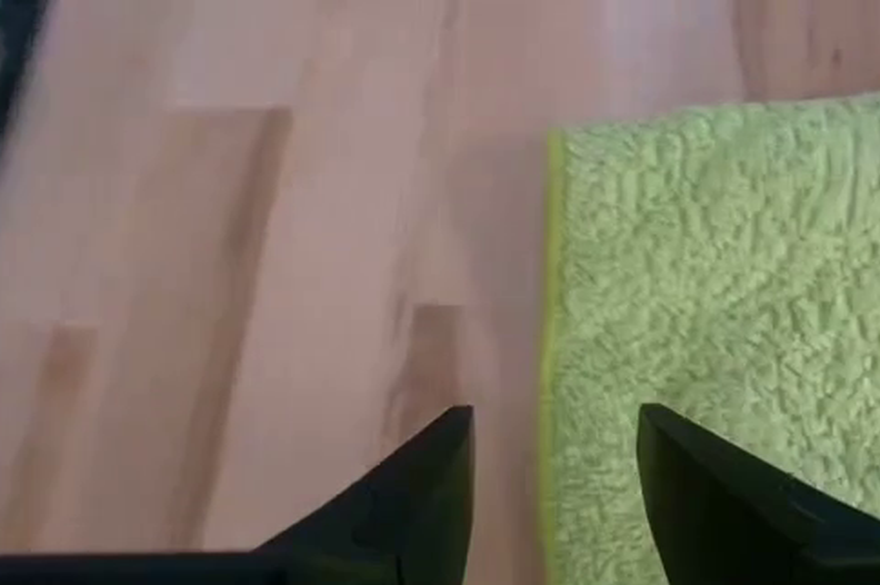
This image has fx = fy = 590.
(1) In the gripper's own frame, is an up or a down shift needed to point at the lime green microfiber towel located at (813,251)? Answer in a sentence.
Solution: For pointing at the lime green microfiber towel located at (813,251), the required vertical shift in the gripper's own frame is up.
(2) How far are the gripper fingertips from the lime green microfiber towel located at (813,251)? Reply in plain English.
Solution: Around 7.6 cm to the lime green microfiber towel located at (813,251).
